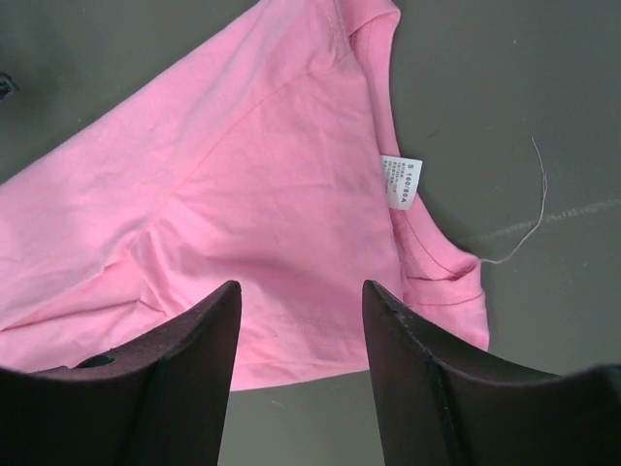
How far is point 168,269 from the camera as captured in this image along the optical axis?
27.7 centimetres

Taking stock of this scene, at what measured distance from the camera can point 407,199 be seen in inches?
8.93

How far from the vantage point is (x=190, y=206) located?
0.880 feet

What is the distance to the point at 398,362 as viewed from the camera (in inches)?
3.68

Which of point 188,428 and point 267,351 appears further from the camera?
point 267,351

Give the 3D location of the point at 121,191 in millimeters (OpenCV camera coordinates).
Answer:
(-143, -34, 286)

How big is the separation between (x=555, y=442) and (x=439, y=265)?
193 millimetres

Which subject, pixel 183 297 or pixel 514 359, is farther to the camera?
pixel 183 297

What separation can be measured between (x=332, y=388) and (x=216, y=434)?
0.590ft

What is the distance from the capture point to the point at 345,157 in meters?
0.23

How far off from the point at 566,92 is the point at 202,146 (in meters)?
0.22

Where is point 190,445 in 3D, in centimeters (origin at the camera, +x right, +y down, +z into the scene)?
(-2.7, 4.7, 8.4)

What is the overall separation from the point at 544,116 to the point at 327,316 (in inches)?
6.39

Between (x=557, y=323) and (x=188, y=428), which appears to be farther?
(x=557, y=323)

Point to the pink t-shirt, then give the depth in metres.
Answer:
(252, 184), 0.252 metres

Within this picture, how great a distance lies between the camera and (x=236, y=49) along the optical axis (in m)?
0.24

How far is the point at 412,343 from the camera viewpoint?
0.09 meters

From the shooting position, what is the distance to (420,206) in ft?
0.74

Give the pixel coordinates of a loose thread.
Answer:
[538,222]
